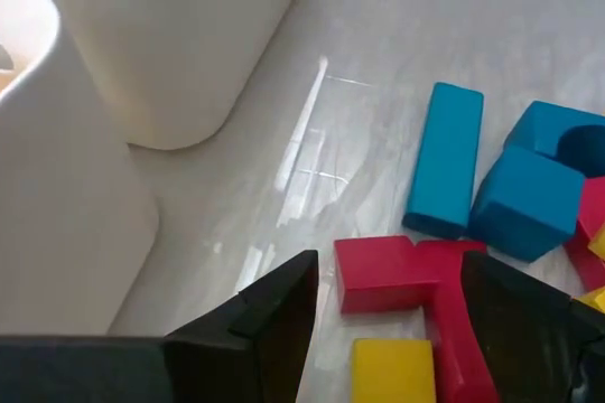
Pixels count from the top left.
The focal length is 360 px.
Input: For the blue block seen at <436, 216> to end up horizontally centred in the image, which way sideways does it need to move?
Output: left
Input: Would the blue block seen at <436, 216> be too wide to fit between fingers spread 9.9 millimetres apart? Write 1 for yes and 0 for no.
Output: 1
